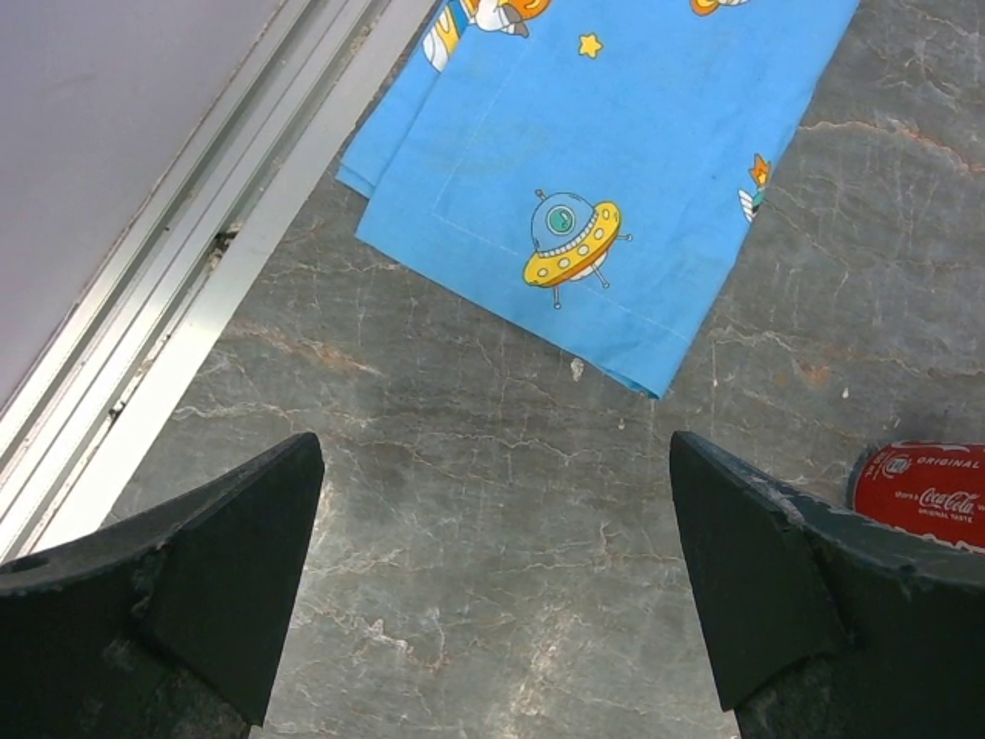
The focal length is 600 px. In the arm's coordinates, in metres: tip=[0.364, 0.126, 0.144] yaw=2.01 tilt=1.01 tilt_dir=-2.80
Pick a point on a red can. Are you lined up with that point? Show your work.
Red can: at (921, 488)
Spot straight below the gripper: (453, 444)
Error right in the image ≈ 0.203 m
Error up in the image ≈ -0.021 m
Image right, in the arm's axes = (cos(yaw), sin(yaw)) = (cos(2.01), sin(2.01)) = (-0.425, 0.905)
Image up, in the arm's axes = (-sin(yaw), cos(yaw)) = (-0.905, -0.425)
Move = error right * image right + error up * image up = 0.203 * (-0.425, 0.905) + (-0.021) * (-0.905, -0.425) = (-0.067, 0.193) m
Goal = tip + move = (0.364, 0.126) + (-0.067, 0.193) = (0.297, 0.319) m
Length of the move = sqrt((-0.067)^2 + 0.193^2) = 0.204 m
Lined up (within 0.02 m)? 0.204 >= 0.02, so no
